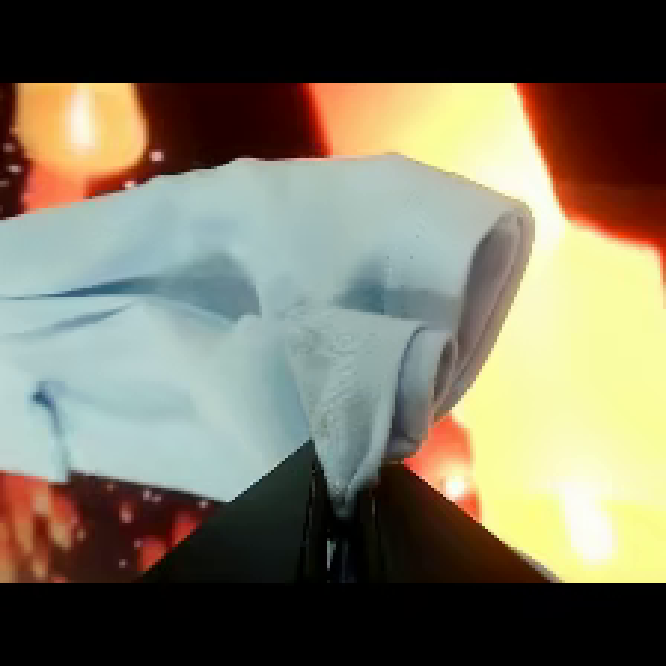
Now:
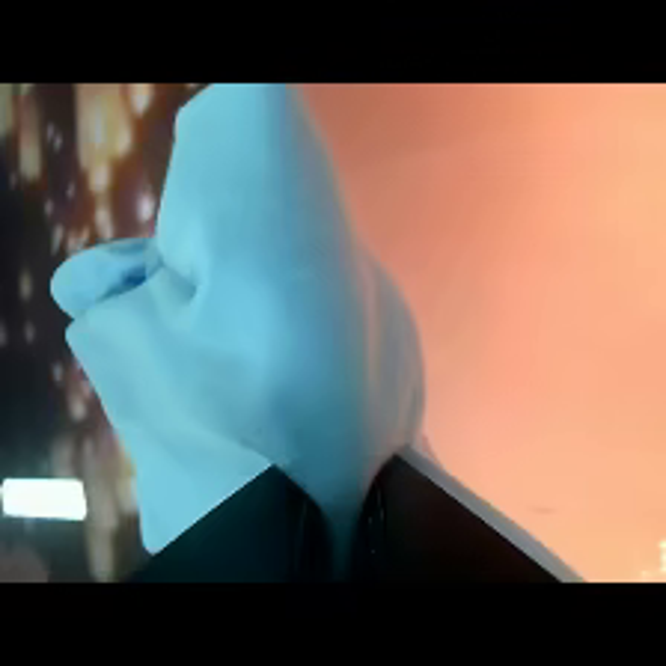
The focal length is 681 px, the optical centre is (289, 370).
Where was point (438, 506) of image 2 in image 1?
on the gripper
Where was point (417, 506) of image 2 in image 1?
on the gripper
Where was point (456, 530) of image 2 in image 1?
on the gripper
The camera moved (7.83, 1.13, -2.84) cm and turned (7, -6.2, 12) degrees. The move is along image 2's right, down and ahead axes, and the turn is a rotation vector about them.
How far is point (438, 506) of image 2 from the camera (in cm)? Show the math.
In image 1: it moves with the camera, so can't triangulate
Estimated depth ~ 12.9 cm
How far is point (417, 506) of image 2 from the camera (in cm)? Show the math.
In image 1: it moves with the camera, so can't triangulate
Estimated depth ~ 13.0 cm
